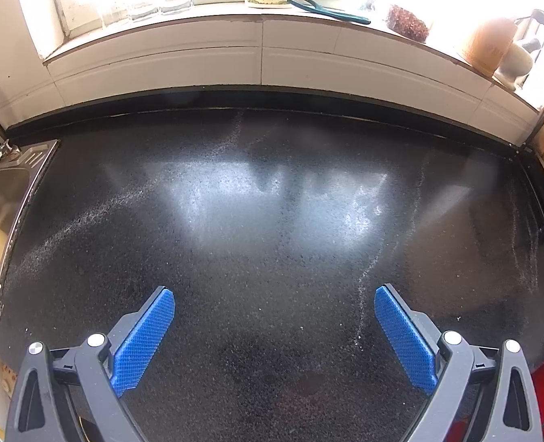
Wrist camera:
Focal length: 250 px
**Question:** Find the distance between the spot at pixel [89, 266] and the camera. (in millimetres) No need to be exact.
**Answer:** 218 mm.

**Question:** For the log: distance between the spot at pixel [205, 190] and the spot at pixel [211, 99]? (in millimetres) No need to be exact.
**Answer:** Roughly 152 mm in a straight line.

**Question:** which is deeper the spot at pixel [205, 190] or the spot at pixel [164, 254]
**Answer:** Farther: the spot at pixel [205, 190]

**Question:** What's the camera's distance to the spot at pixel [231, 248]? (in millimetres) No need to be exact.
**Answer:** Somewhere near 239 mm.

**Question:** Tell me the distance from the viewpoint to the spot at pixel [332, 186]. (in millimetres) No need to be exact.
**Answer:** The depth is 283 mm.

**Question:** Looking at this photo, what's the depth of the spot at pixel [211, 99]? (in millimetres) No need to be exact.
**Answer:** Close to 322 mm.

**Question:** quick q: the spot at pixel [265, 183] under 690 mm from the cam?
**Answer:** yes

